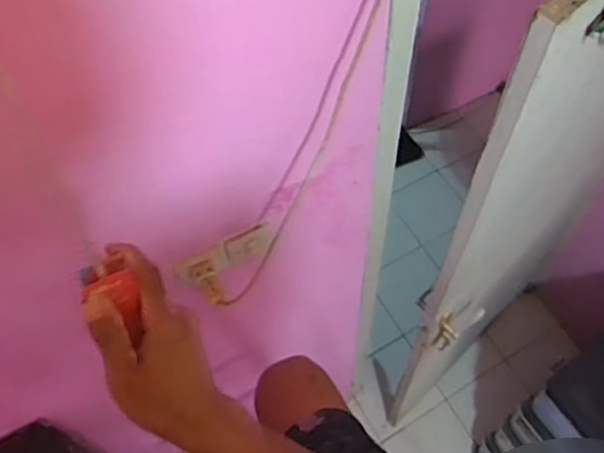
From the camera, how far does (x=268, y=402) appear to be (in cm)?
76.4

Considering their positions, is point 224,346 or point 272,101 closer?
point 272,101

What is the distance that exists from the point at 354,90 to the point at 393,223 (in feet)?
6.226

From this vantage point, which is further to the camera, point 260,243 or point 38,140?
point 260,243

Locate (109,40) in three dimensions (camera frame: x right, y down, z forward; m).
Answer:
(-0.221, -0.216, 0.734)

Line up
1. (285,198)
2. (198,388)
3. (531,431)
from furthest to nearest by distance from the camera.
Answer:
(531,431) → (285,198) → (198,388)

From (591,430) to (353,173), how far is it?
0.970 metres

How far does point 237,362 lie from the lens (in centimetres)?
156.5

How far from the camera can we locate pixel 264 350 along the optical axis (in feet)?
5.033

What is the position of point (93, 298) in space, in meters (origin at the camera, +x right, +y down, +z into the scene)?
(-0.135, 0.046, 0.429)

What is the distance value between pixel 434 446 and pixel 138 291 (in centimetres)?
220.6

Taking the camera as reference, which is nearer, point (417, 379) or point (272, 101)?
point (272, 101)

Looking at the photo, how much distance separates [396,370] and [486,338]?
389 millimetres

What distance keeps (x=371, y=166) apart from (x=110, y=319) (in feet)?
2.387

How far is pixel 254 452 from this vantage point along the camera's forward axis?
1.432 ft

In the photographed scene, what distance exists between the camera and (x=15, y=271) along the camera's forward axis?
851 mm

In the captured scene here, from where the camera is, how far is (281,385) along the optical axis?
29.84 inches

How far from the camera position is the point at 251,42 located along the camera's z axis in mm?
789

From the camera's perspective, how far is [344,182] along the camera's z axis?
1.090 m

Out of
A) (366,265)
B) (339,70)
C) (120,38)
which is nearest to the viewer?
(120,38)

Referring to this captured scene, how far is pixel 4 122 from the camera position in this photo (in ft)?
2.317

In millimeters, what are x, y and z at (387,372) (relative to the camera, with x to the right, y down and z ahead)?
(343, 578, 2496)

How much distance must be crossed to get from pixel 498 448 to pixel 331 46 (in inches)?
68.62
